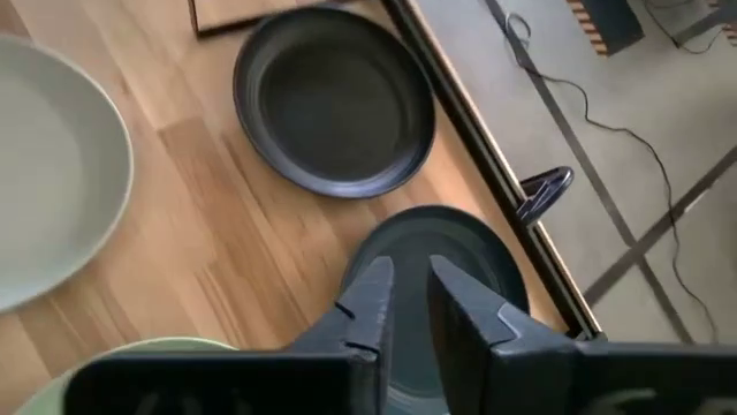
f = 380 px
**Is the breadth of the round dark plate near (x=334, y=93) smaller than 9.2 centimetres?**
No

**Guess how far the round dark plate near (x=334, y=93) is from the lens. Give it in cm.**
37.2

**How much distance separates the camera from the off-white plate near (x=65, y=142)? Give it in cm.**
28.0

